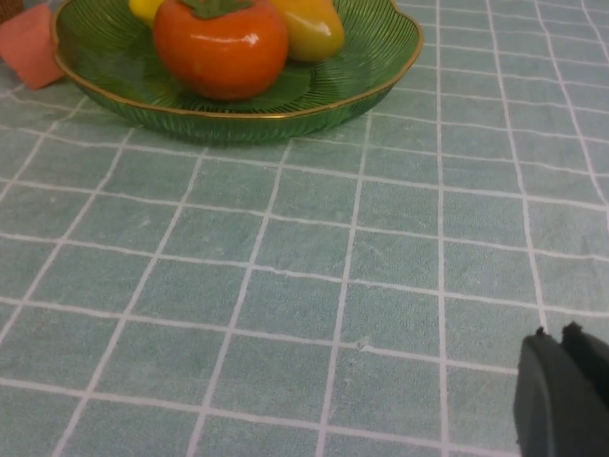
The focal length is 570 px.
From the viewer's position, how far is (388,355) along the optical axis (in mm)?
253

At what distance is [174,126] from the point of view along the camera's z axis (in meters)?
0.346

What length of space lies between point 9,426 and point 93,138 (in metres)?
0.195

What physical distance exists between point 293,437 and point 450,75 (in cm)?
32.2

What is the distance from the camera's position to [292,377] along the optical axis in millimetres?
244

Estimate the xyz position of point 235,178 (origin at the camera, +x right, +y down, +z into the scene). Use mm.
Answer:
(-41, -30, 342)

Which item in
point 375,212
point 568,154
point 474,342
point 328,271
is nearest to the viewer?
point 474,342

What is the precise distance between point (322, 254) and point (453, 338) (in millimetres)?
79

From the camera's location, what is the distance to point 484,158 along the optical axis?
366mm

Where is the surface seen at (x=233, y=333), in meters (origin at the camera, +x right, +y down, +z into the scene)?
(-0.032, 0.047, 0.260)

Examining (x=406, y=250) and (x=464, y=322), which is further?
(x=406, y=250)

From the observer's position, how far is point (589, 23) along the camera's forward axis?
531 millimetres

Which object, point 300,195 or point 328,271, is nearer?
point 328,271

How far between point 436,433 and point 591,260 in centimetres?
14.0

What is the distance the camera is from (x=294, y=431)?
0.742ft

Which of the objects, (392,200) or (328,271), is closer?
(328,271)

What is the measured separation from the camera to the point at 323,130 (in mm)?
382

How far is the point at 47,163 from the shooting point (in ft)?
1.142

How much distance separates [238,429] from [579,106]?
0.341 metres

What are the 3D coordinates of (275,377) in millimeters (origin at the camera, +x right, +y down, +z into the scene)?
(-12, 63, 244)

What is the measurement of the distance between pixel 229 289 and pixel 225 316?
16 millimetres

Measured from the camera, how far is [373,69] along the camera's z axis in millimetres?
426

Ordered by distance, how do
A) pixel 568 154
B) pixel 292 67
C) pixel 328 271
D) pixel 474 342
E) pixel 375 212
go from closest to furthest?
pixel 474 342 → pixel 328 271 → pixel 375 212 → pixel 568 154 → pixel 292 67
